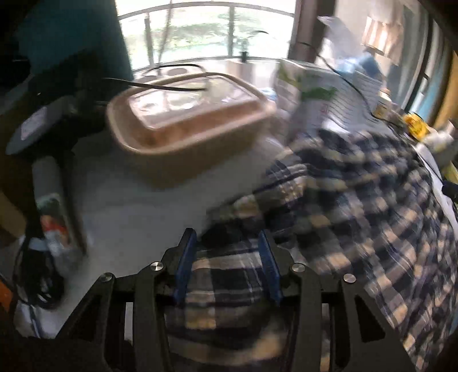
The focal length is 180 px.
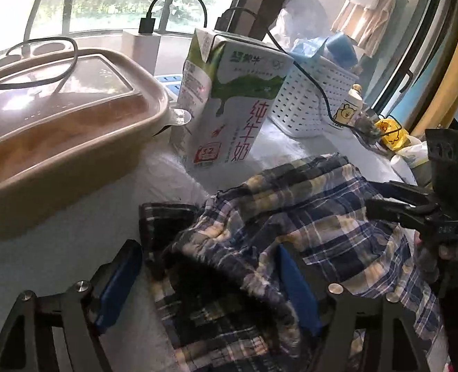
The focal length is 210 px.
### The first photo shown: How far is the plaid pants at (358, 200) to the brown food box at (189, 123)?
0.181 m

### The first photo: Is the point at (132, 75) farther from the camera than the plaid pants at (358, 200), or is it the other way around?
Farther: the point at (132, 75)

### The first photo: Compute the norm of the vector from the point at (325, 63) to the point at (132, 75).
Close to 0.308 m.

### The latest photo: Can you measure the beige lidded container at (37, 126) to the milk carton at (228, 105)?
Roughly 0.119 m in a straight line.

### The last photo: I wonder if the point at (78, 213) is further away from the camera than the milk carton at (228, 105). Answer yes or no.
No.

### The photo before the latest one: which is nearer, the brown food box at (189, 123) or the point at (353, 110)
Closer: the brown food box at (189, 123)

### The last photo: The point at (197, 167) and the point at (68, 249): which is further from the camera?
That's the point at (197, 167).

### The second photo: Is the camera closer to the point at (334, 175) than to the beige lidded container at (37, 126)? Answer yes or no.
No.

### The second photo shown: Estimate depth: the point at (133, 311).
Approximately 0.091 m.

